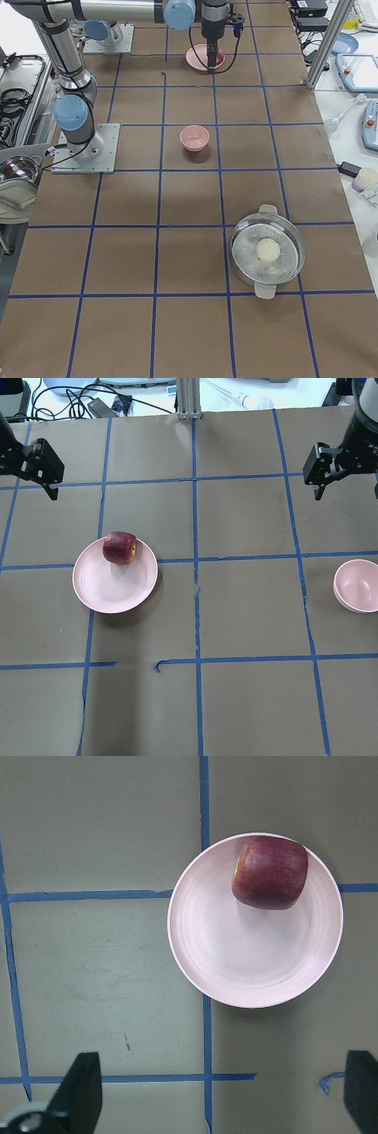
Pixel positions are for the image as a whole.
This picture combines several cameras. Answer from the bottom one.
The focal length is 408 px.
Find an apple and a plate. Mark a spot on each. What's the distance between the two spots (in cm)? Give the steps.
Apple: pixel (269, 873), depth ≈ 39.4 cm
Plate: pixel (255, 956), depth ≈ 48.9 cm
Difference across the image ≈ 7.9 cm
Depth difference = 48.9 − 39.4 = 9.5 cm
Total distance = √(difference across the image² + depth difference²) = √(7.9² + 9.5²) = 12.4 cm
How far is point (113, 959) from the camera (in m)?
0.50
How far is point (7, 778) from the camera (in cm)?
45.4
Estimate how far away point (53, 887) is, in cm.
48.1
